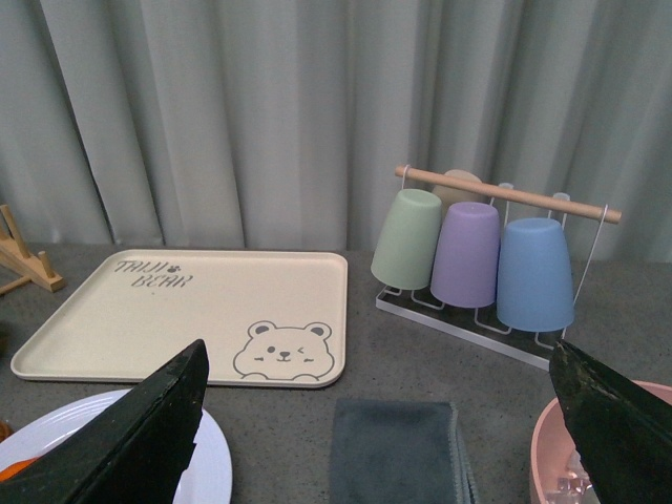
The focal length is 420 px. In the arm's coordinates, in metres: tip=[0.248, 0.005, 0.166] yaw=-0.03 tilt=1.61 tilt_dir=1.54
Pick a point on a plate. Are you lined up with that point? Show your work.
Plate: pixel (206, 482)
Spot straight below the gripper: below the picture
Gap right in the picture ≈ -0.120 m
Gap up in the picture ≈ 0.136 m
Picture right, in the arm's axes = (cos(yaw), sin(yaw)) = (cos(-0.03), sin(-0.03)) = (1.000, -0.030)
Picture up, in the arm's axes = (-sin(yaw), cos(yaw)) = (0.030, 1.000)
Move = gap right × picture right + gap up × picture up = -0.120 × (1.000, -0.030) + 0.136 × (0.030, 1.000) = (-0.116, 0.140) m
Goal = tip + move = (0.248, 0.005) + (-0.116, 0.140) = (0.132, 0.145) m
Distance to move = √((-0.116)² + 0.140²) = 0.182 m
Lined up (within 0.02 m)? 0.182 ≥ 0.02, so no
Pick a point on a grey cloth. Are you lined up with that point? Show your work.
Grey cloth: pixel (397, 452)
Spot straight below the gripper: below the picture
Gap right in the picture ≈ 0.042 m
Gap up in the picture ≈ 0.174 m
Picture right, in the arm's axes = (cos(yaw), sin(yaw)) = (cos(-0.03), sin(-0.03)) = (1.000, -0.030)
Picture up, in the arm's axes = (-sin(yaw), cos(yaw)) = (0.030, 1.000)
Move = gap right × picture right + gap up × picture up = 0.042 × (1.000, -0.030) + 0.174 × (0.030, 1.000) = (0.047, 0.173) m
Goal = tip + move = (0.248, 0.005) + (0.047, 0.173) = (0.295, 0.178) m
Distance to move = √(0.047² + 0.173²) = 0.179 m
Lined up (within 0.02 m)? 0.179 ≥ 0.02, so no
